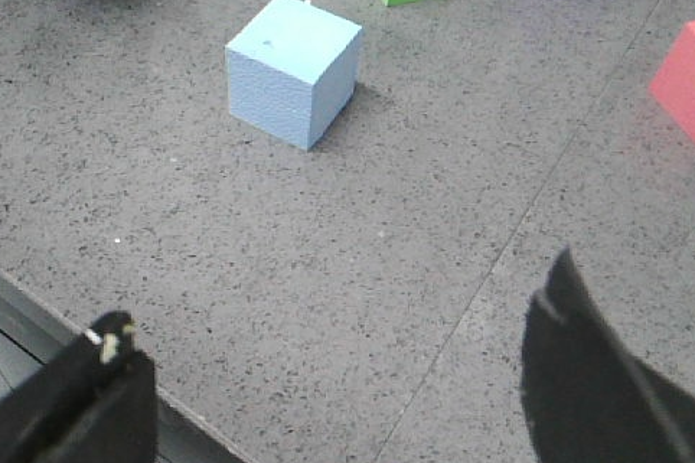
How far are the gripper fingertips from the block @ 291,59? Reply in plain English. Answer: About 307mm straight-line.
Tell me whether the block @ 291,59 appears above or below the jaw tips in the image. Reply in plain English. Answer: In the image, the block @ 291,59 is above the jaw tips.
